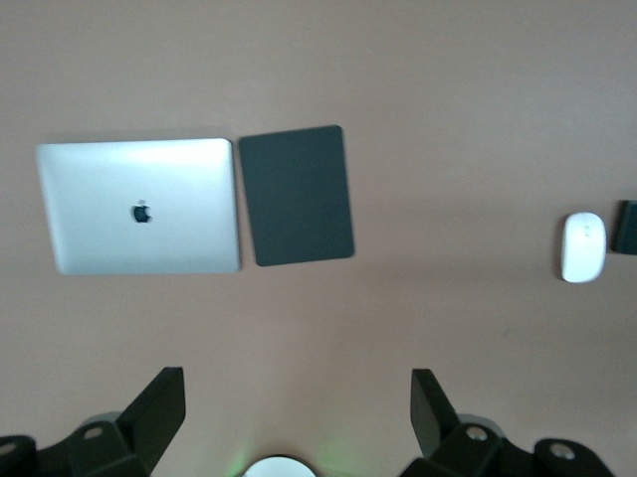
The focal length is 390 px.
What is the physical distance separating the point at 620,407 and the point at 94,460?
33.87 inches

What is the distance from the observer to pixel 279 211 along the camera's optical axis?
0.613 meters

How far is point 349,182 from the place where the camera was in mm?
602

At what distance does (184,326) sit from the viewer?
661mm

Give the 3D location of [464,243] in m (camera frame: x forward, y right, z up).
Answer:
(0.620, 0.230, -0.002)

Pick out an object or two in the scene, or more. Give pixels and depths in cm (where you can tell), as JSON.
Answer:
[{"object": "mouse", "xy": [583, 247], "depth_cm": 59.3}, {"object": "phone", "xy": [626, 227]}]

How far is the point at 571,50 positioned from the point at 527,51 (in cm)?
6.4

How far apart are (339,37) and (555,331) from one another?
23.23 inches

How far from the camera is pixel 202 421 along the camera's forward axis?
702 mm

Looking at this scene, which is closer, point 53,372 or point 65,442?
point 65,442

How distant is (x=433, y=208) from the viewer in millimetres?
608

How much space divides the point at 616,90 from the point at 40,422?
1.118 m

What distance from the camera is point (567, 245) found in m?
0.596

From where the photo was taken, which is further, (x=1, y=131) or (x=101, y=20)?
(x=1, y=131)

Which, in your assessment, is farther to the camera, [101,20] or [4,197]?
[4,197]

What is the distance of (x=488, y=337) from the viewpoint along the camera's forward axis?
0.654 m

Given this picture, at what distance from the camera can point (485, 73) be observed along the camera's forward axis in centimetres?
56.4

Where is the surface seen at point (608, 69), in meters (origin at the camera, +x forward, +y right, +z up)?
(0.559, 0.419, 0.254)
